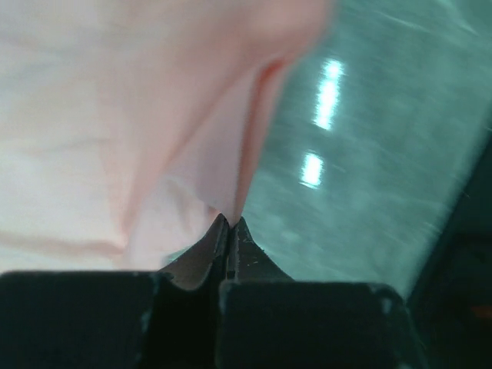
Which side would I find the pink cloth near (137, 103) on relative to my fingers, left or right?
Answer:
left
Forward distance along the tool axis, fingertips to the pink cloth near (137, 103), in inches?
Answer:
2.8
